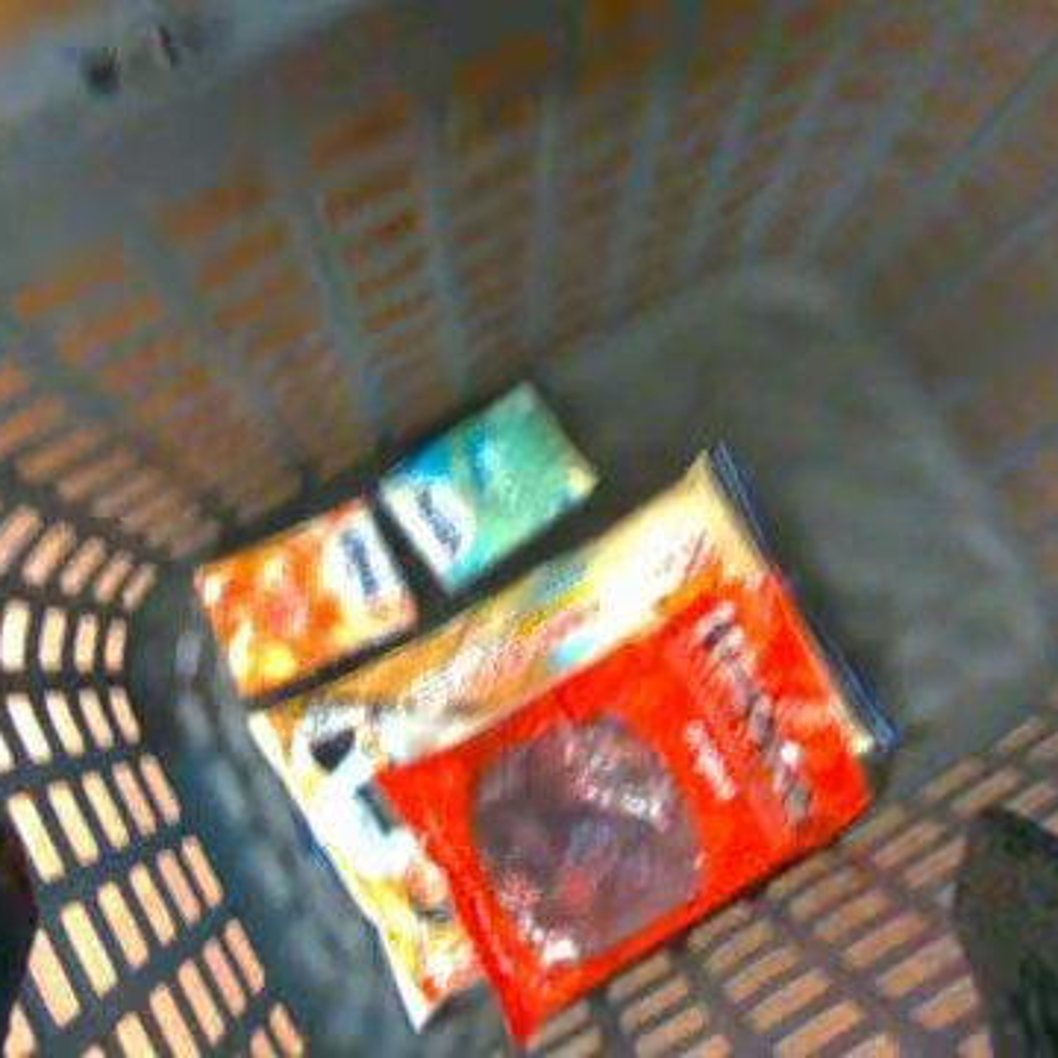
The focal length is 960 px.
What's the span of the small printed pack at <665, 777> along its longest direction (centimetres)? 16.7 cm
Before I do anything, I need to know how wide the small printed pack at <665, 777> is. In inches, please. 3.9 in
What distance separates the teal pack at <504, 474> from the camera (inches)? 15.2 in
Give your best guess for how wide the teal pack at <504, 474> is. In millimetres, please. 74 mm
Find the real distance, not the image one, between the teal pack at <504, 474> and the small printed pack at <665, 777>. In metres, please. 0.132 m
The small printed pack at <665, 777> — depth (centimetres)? 35.3 cm
